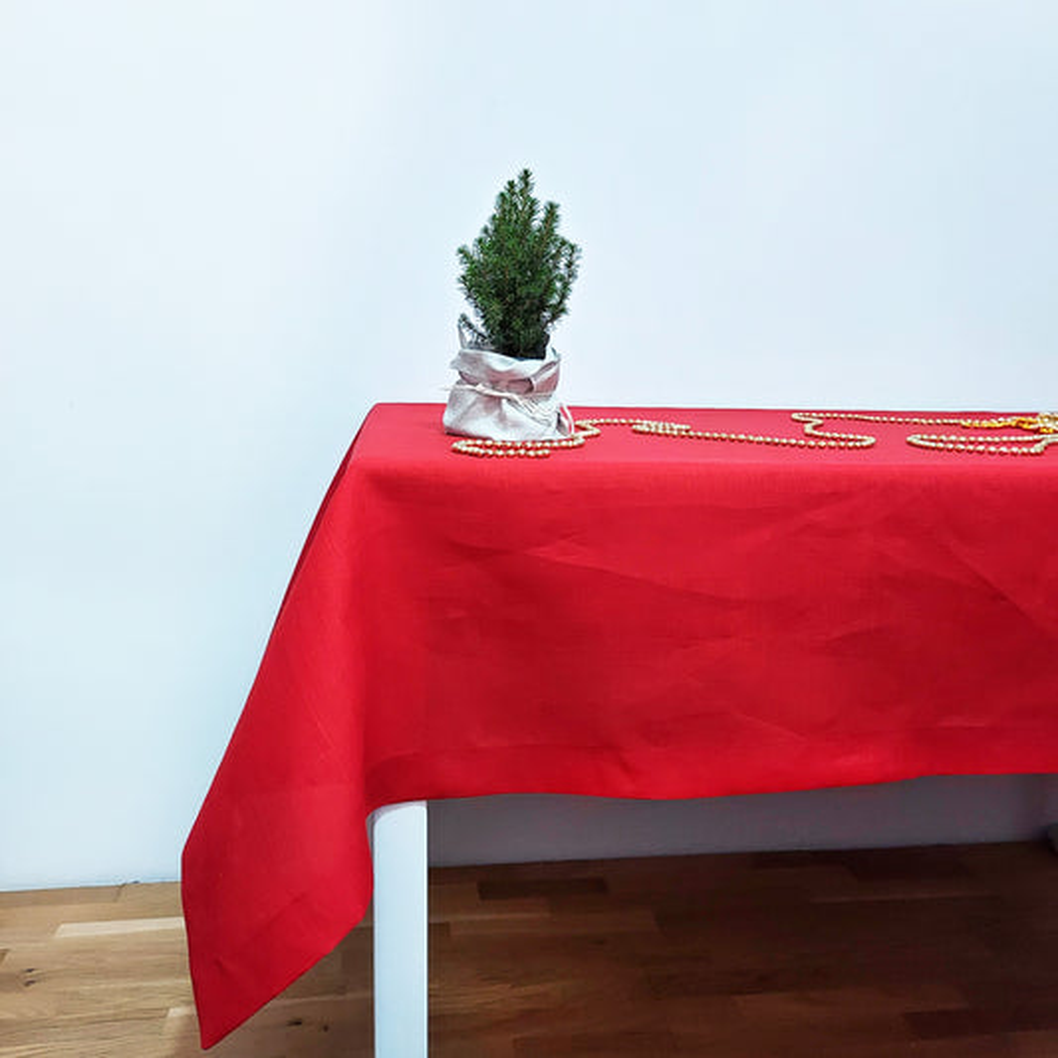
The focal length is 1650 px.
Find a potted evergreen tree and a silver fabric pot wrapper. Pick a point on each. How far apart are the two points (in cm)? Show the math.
Potted evergreen tree: at (513, 322), depth ≈ 165.9 cm
Silver fabric pot wrapper: at (507, 397), depth ≈ 163.7 cm
Offset in the image plane ≈ 7.8 cm
Depth offset = 165.9 - 163.7 = 2.2 cm
Distance = √(offset in the image plane² + depth offset²) = √(7.8² + 2.2²) = 8.1 cm
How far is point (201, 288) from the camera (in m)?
2.169
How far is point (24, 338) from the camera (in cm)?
214.6
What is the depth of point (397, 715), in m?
1.551
